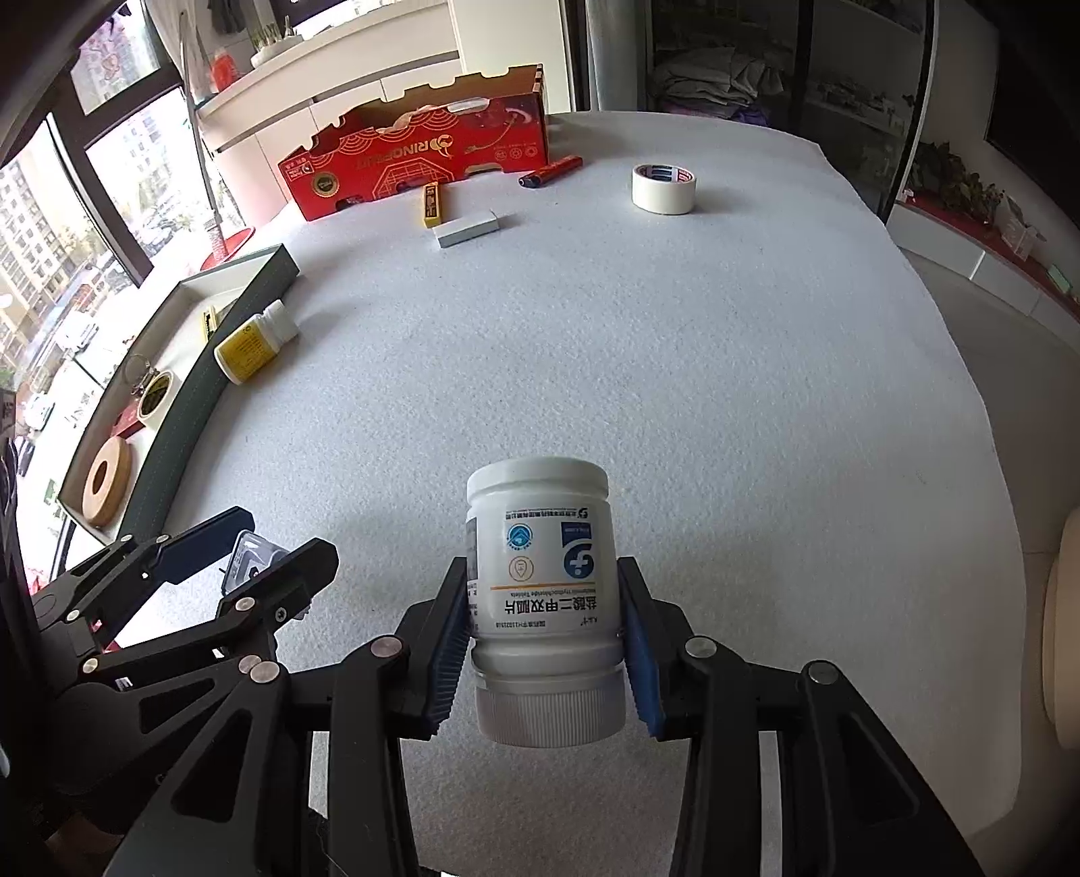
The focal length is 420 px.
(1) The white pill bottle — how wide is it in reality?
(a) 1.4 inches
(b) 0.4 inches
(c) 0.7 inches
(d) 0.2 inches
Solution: (a) 1.4 inches
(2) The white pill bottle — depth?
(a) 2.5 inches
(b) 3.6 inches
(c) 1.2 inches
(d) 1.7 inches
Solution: (b) 3.6 inches
